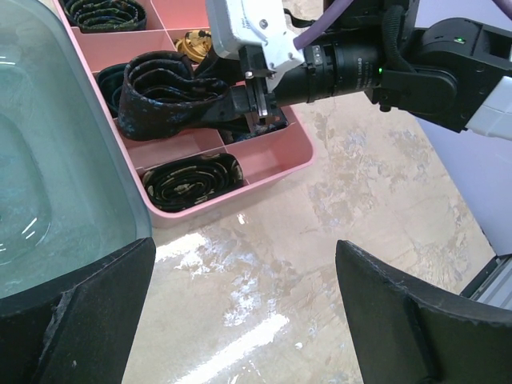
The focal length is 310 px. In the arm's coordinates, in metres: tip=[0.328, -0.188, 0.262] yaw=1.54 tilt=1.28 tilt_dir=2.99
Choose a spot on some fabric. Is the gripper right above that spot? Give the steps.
Fabric: at (180, 184)
Going straight down, the gripper lands at: (164, 295)
Error right in the picture ≈ -0.003 m
Error up in the picture ≈ 0.123 m
Picture right, in the arm's axes = (cos(yaw), sin(yaw)) = (cos(1.54), sin(1.54)) = (0.031, 1.000)
Picture up, in the arm's axes = (-sin(yaw), cos(yaw)) = (-1.000, 0.031)
Move = error right × picture right + error up × picture up = -0.003 × (0.031, 1.000) + 0.123 × (-1.000, 0.031) = (-0.123, 0.001) m
Goal = tip + move = (0.328, -0.188) + (-0.123, 0.001) = (0.205, -0.187) m
Length of the move = √((-0.123)² + 0.001²) = 0.123 m
Lined up (within 0.02 m)? 0.123 ≥ 0.02, so no
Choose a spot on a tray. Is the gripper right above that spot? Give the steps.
Tray: at (270, 156)
Going straight down, the gripper lands at: (164, 295)
Error right in the picture ≈ 0.134 m
Error up in the picture ≈ 0.212 m
Picture right, in the arm's axes = (cos(yaw), sin(yaw)) = (cos(1.54), sin(1.54)) = (0.031, 1.000)
Picture up, in the arm's axes = (-sin(yaw), cos(yaw)) = (-1.000, 0.031)
Move = error right × picture right + error up × picture up = 0.134 × (0.031, 1.000) + 0.212 × (-1.000, 0.031) = (-0.208, 0.141) m
Goal = tip + move = (0.328, -0.188) + (-0.208, 0.141) = (0.120, -0.047) m
Length of the move = √((-0.208)² + 0.141²) = 0.251 m
Lined up (within 0.02 m)? 0.251 ≥ 0.02, so no
